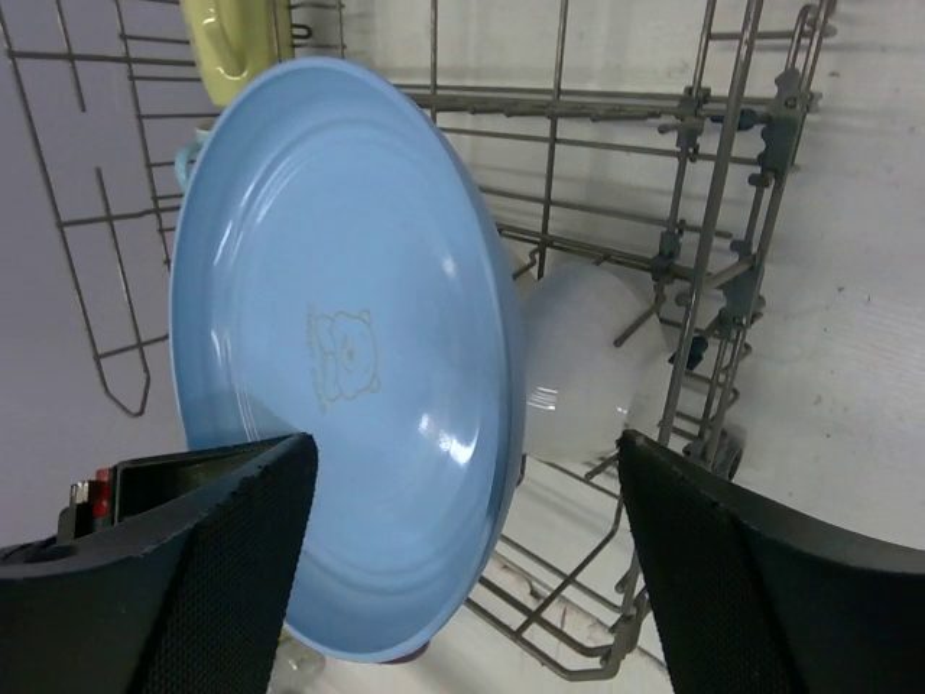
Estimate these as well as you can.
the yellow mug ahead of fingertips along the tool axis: 0.378 meters.
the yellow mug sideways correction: Left by 0.178 meters.
